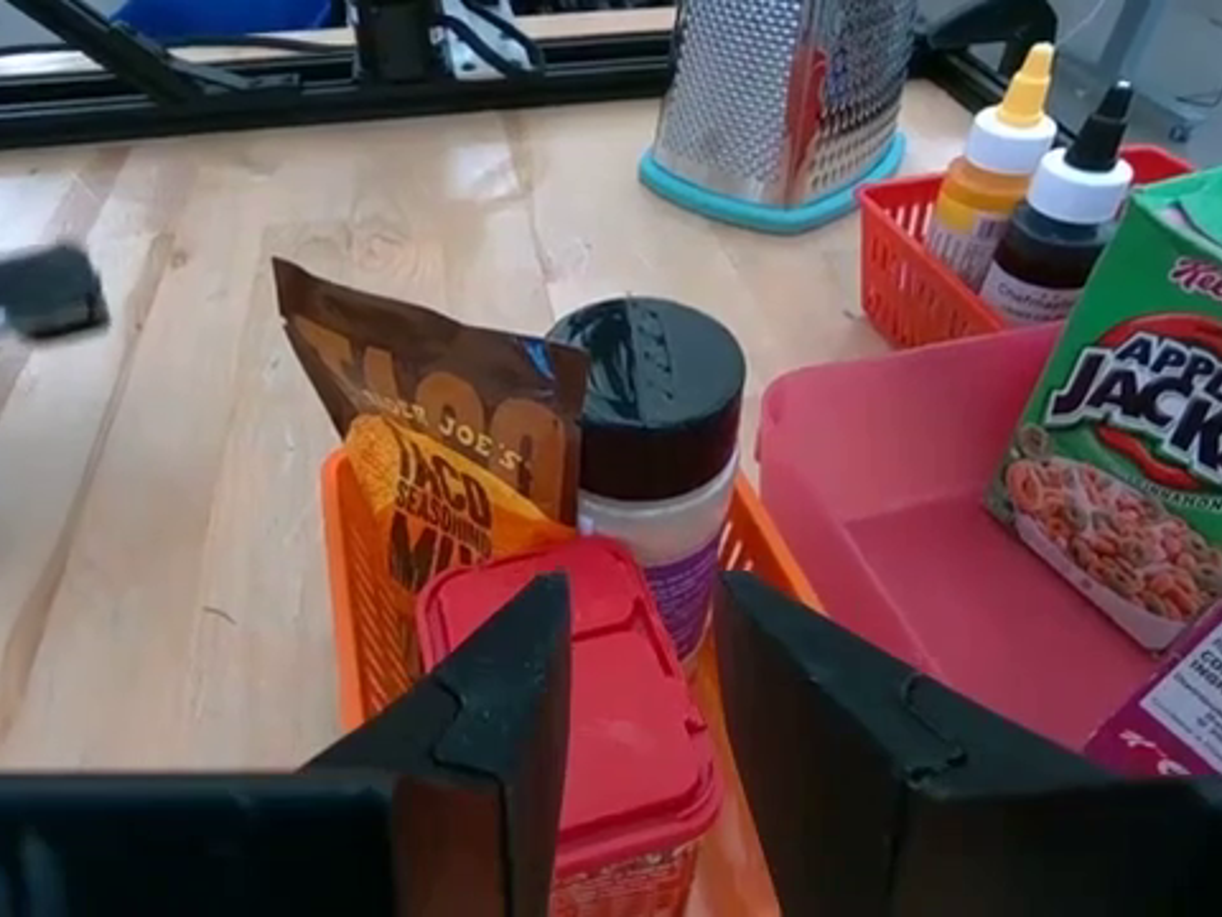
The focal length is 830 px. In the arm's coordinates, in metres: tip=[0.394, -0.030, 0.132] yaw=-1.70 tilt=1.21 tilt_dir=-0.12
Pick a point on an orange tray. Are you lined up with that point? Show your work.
Orange tray: pixel (378, 638)
Where the gripper would land if lowered straight down: (631, 781)
Gap right in the picture ≈ -0.060 m
Gap up in the picture ≈ 0.062 m
Picture right, in the arm's axes = (cos(yaw), sin(yaw)) = (cos(-1.70), sin(-1.70)) = (-0.129, -0.992)
Picture up, in the arm's axes = (-sin(yaw), cos(yaw)) = (0.992, -0.129)
Move = gap right × picture right + gap up × picture up = -0.060 × (-0.129, -0.992) + 0.062 × (0.992, -0.129) = (0.069, 0.052) m
Goal = tip + move = (0.394, -0.030) + (0.069, 0.052) = (0.463, 0.022) m
Distance to move = √(0.069² + 0.052²) = 0.086 m
Lined up (within 0.02 m)? 0.086 ≥ 0.02, so no
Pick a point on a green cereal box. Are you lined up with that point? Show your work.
Green cereal box: pixel (1185, 459)
Where the gripper would land if lowered straight down: (631, 781)
Gap right in the picture ≈ 0.155 m
Gap up in the picture ≈ 0.096 m
Picture right, in the arm's axes = (cos(yaw), sin(yaw)) = (cos(-1.70), sin(-1.70)) = (-0.129, -0.992)
Picture up, in the arm's axes = (-sin(yaw), cos(yaw)) = (0.992, -0.129)
Move = gap right × picture right + gap up × picture up = 0.155 × (-0.129, -0.992) + 0.096 × (0.992, -0.129) = (0.075, -0.166) m
Goal = tip + move = (0.394, -0.030) + (0.075, -0.166) = (0.469, -0.196) m
Distance to move = √(0.075² + (-0.166)²) = 0.182 m
Lined up (within 0.02 m)? 0.182 ≥ 0.02, so no
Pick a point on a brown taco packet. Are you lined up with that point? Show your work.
Brown taco packet: pixel (449, 396)
Where the gripper would land if lowered straight down: (631, 781)
Gap right in the picture ≈ -0.034 m
Gap up in the picture ≈ 0.069 m
Picture right, in the arm's axes = (cos(yaw), sin(yaw)) = (cos(-1.70), sin(-1.70)) = (-0.129, -0.992)
Picture up, in the arm's axes = (-sin(yaw), cos(yaw)) = (0.992, -0.129)
Move = gap right × picture right + gap up × picture up = -0.034 × (-0.129, -0.992) + 0.069 × (0.992, -0.129) = (0.073, 0.025) m
Goal = tip + move = (0.394, -0.030) + (0.073, 0.025) = (0.467, -0.005) m
Distance to move = √(0.073² + 0.025²) = 0.077 m
Lined up (within 0.02 m)? 0.077 ≥ 0.02, so no
